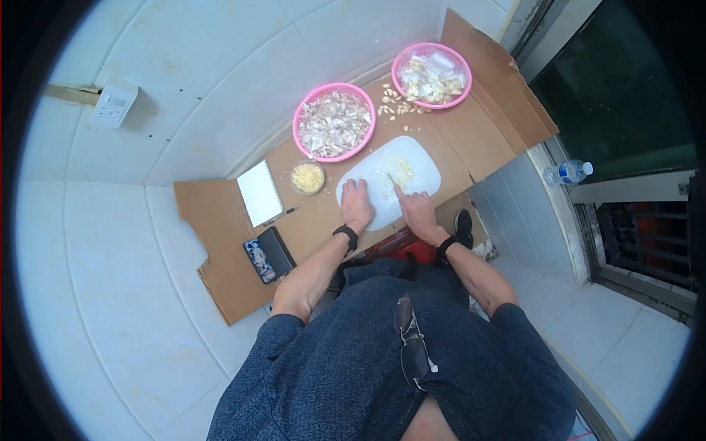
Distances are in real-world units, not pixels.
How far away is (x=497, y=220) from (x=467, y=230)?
22.4cm

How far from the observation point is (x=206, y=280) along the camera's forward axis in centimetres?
51.6

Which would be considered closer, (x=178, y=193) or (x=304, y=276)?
(x=304, y=276)

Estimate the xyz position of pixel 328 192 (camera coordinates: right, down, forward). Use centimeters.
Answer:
(-10.0, -11.1, 70.5)

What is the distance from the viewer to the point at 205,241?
0.56 metres

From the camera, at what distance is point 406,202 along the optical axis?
23.56 inches

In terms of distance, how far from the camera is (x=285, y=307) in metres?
0.34

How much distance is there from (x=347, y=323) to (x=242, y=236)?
1.833 feet

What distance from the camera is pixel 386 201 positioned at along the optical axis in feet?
2.23

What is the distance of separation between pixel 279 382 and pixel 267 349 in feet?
0.23

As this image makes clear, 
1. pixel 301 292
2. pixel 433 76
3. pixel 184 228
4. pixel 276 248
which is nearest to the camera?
pixel 301 292

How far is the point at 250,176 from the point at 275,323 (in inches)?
24.32

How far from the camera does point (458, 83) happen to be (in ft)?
1.83

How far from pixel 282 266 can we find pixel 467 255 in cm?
56.6

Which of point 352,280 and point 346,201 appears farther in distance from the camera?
point 346,201

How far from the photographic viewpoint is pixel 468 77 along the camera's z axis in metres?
0.53

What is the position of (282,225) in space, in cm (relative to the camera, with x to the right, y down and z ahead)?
(-26.0, -0.7, 73.3)

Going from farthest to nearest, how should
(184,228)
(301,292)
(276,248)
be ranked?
(276,248), (184,228), (301,292)

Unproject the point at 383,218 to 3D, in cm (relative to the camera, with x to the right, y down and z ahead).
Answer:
(7.1, -2.6, 68.2)

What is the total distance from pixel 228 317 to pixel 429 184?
0.70 meters

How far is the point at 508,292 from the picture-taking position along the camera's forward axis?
36.5cm

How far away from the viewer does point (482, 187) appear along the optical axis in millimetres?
1078
